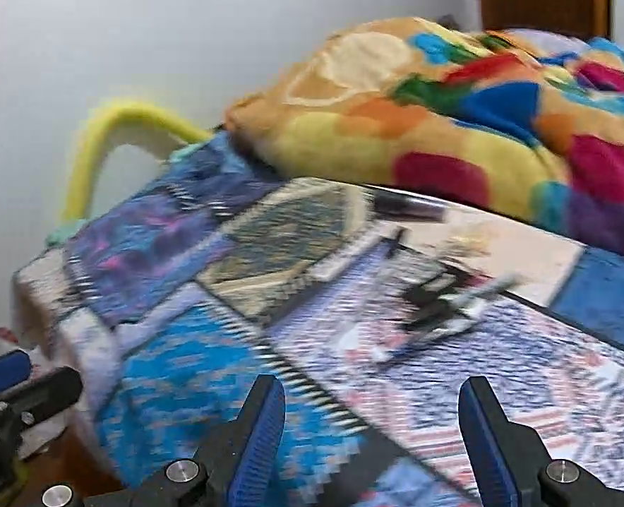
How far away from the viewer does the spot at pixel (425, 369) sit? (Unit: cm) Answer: 31.8
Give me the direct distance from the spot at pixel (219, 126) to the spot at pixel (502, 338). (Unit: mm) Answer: 1367
